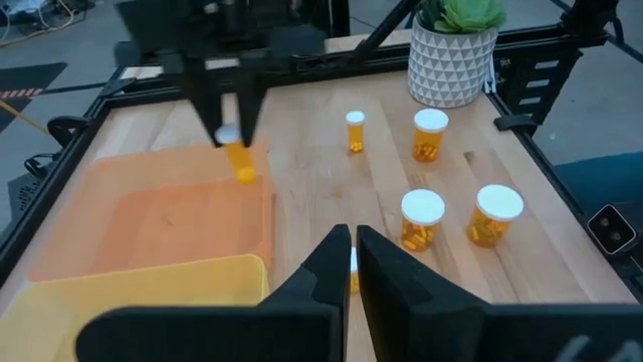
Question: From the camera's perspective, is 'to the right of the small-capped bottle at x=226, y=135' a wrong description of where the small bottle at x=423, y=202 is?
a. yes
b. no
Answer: b

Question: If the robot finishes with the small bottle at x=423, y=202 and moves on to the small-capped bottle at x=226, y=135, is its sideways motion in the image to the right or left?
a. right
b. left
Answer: b

